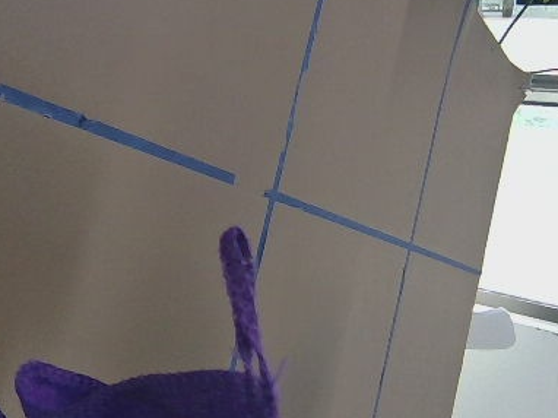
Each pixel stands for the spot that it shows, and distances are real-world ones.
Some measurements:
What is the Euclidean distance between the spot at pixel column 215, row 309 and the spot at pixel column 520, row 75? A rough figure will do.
39in

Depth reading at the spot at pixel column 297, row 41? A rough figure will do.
27in

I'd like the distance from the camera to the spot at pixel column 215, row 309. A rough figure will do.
25in

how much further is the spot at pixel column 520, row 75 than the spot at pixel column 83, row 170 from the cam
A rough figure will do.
36in

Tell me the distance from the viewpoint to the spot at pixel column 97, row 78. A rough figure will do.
18in

